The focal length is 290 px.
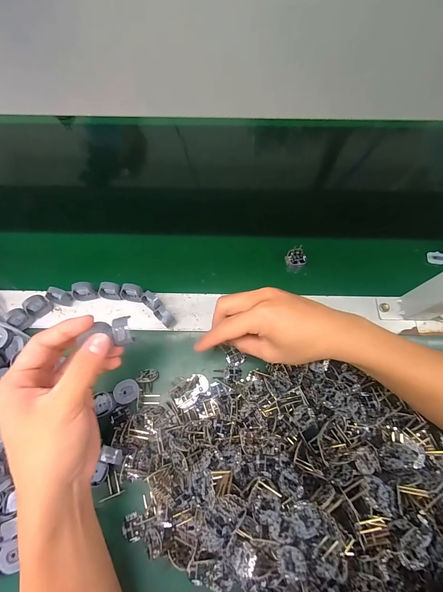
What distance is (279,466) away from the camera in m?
0.27

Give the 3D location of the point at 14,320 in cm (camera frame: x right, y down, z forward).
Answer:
(-25.0, 2.9, 34.6)

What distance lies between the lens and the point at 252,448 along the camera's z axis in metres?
0.29

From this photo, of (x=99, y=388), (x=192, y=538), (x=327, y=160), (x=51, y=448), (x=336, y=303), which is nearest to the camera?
(x=51, y=448)

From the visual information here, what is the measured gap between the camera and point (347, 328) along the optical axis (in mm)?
265

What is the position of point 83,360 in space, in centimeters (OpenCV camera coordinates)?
(-10.5, 4.9, 21.9)

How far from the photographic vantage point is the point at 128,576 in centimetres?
27.7

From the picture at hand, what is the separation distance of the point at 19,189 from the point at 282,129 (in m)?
0.67

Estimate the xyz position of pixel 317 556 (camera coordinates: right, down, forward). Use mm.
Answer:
(80, 218, 241)

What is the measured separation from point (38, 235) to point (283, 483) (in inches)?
19.55

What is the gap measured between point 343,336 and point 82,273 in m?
0.45

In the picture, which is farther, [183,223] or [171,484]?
[183,223]

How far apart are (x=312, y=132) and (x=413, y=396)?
60.7cm

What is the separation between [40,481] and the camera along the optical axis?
20.0 centimetres

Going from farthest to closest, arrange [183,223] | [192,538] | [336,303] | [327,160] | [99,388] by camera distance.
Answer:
1. [183,223]
2. [327,160]
3. [336,303]
4. [99,388]
5. [192,538]

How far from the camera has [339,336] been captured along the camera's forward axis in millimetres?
262

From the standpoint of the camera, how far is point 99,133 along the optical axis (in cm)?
88.6

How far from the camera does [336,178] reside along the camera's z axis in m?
0.73

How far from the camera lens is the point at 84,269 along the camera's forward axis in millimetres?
518

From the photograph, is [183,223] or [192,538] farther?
[183,223]

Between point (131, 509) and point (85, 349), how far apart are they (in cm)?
19.5

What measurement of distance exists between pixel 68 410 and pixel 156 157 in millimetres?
894

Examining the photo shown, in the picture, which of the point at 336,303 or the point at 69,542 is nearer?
the point at 69,542
